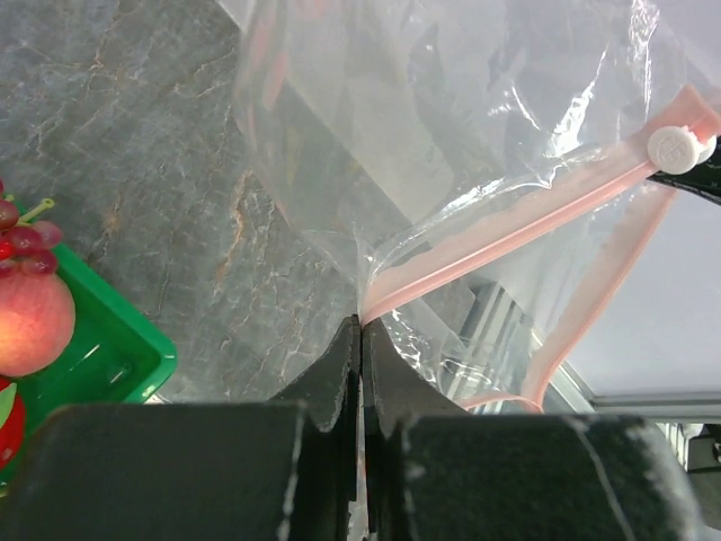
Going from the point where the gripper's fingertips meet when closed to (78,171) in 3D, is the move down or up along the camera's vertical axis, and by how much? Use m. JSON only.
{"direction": "up", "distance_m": 0.102}

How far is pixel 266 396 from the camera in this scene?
1.347 feet

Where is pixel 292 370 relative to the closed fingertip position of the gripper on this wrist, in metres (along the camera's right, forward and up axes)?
(-0.071, 0.283, -0.077)

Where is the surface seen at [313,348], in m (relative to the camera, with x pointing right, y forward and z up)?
(-0.054, 0.452, -0.078)

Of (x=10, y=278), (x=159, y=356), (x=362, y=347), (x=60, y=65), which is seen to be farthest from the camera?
(x=60, y=65)

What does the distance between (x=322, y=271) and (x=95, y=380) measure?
9.21 inches

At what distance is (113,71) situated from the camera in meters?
0.405

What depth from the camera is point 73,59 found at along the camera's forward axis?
38.7 cm

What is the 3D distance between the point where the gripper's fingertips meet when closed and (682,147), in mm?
148

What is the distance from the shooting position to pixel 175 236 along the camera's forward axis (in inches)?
15.74

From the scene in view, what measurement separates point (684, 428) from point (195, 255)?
99.2 cm

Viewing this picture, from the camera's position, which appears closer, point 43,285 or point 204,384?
point 43,285

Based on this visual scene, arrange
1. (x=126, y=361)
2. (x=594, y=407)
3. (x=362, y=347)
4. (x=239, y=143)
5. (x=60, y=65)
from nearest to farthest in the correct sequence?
(x=362, y=347), (x=126, y=361), (x=60, y=65), (x=239, y=143), (x=594, y=407)

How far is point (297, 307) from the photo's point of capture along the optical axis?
1.489 ft

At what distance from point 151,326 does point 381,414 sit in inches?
11.27

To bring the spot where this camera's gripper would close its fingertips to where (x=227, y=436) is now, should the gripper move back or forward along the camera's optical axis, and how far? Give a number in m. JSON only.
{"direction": "back", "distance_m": 0.116}

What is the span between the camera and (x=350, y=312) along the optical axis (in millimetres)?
491

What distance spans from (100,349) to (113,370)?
1.8 cm

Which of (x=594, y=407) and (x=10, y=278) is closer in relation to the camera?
(x=10, y=278)

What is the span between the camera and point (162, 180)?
406mm

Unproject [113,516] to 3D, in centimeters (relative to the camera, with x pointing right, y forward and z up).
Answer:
(-1.7, 3.0, -1.7)

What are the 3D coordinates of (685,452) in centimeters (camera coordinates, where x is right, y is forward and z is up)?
(63.7, 87.3, -36.1)

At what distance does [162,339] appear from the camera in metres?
0.313

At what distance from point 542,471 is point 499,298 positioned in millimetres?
651

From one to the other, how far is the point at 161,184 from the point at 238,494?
0.427 meters

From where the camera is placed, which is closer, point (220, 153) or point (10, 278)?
point (10, 278)

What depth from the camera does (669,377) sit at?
2.071 feet
